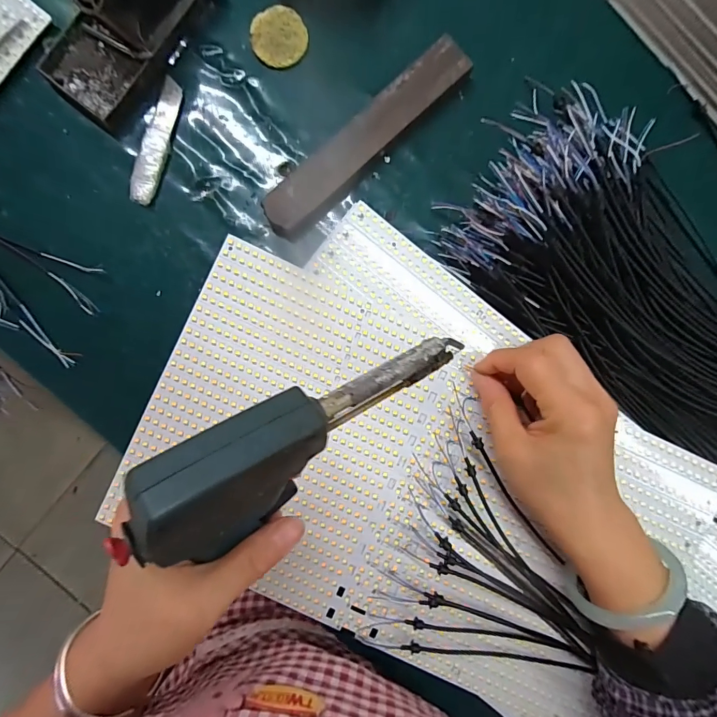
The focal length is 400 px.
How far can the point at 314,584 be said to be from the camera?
0.30 m

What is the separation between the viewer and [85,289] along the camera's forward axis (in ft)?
1.07

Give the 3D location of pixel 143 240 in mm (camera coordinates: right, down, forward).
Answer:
(-179, -98, 332)

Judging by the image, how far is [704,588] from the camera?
0.30 meters

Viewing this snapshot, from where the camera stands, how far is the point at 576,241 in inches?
10.97

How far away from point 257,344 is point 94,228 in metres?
0.17

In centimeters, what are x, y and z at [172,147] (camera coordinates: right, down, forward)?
(-15.4, -17.6, 33.2)

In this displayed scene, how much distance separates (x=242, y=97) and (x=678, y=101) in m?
0.36

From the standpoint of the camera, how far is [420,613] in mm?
300

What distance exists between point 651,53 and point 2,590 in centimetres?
177.3

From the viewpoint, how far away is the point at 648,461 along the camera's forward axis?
0.30m

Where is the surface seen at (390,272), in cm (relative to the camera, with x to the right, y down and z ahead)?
(2.4, -6.5, 30.2)

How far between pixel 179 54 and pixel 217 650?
0.52 metres

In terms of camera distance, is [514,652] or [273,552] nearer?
[273,552]

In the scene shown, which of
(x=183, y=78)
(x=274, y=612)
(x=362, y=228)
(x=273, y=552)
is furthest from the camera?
(x=274, y=612)

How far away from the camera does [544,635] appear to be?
0.30 metres

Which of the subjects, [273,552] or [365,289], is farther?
[365,289]

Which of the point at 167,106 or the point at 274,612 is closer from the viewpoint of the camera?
the point at 167,106

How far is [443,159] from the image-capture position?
0.33 metres

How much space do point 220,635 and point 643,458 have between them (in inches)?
15.52

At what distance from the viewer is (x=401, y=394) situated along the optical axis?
30.2 centimetres

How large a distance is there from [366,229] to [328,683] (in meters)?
0.30

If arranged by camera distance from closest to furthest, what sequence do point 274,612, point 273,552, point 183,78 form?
point 273,552
point 183,78
point 274,612
